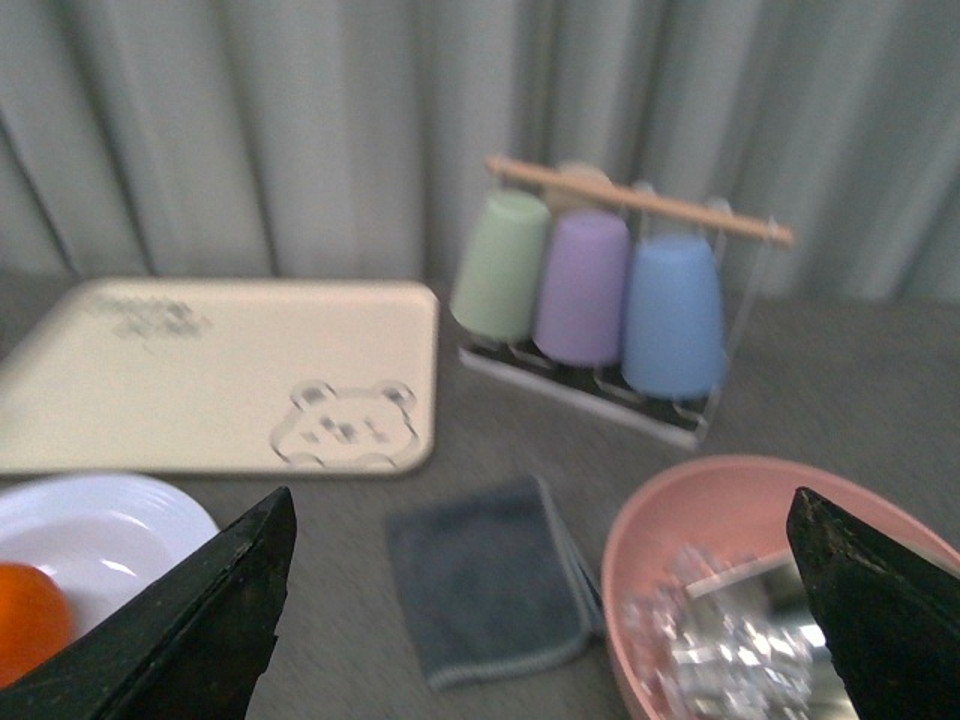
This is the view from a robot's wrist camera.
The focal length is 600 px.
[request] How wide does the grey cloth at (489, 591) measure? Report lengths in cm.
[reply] 12.1cm
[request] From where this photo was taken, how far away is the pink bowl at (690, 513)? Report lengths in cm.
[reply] 36.4cm
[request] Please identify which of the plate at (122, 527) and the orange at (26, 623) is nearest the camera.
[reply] the orange
